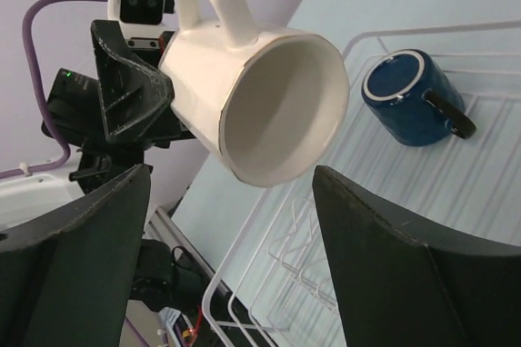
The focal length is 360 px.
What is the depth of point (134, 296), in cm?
51.7
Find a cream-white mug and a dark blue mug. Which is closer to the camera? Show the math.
Cream-white mug: at (261, 92), depth ≈ 20.9 cm
Dark blue mug: at (406, 90), depth ≈ 36.8 cm
Comparison: 20.9 < 36.8
Closer: cream-white mug
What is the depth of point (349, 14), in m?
0.696
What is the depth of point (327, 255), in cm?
12.9
